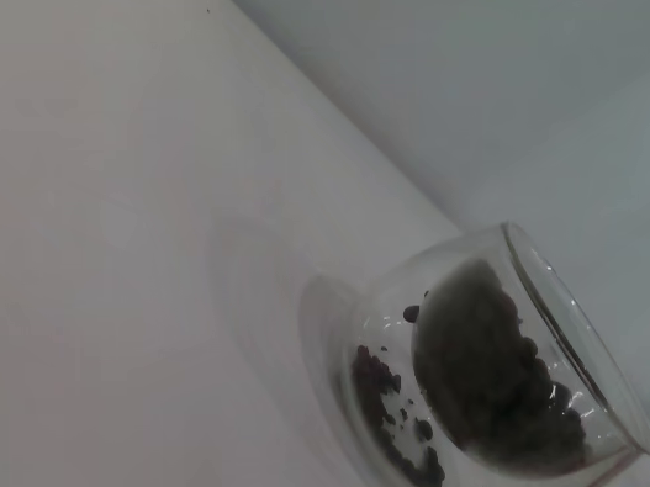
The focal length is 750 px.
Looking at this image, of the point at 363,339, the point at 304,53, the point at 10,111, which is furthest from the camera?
the point at 304,53

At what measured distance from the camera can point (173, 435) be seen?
178 mm

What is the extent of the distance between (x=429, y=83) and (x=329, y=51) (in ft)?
0.261

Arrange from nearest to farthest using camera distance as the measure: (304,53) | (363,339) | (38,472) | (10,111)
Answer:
(38,472) < (10,111) < (363,339) < (304,53)

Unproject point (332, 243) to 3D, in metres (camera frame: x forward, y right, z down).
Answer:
(0.348, 0.003, 0.000)

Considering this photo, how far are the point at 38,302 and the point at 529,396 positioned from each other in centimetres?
14.4

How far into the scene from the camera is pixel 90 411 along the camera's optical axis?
0.527 ft

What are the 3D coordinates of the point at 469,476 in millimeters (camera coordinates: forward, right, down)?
(259, 49, 79)

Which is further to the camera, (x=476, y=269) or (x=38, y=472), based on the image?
(x=476, y=269)

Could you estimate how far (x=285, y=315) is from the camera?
26.4cm

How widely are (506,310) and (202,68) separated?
178 mm

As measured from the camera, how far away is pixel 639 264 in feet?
2.423

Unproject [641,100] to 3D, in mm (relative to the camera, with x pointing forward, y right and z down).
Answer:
(583, 239, -108)

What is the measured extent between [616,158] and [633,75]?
0.264ft

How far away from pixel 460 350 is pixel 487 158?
0.374 m

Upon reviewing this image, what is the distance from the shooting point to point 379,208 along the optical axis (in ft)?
1.483

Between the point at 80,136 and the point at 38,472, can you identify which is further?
the point at 80,136

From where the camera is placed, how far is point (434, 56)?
0.512 meters

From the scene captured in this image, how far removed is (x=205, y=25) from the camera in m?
0.369

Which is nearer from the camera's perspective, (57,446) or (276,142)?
(57,446)

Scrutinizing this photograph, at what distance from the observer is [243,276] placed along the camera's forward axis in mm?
254

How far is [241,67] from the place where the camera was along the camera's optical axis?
0.380 metres

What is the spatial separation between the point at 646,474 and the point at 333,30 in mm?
499
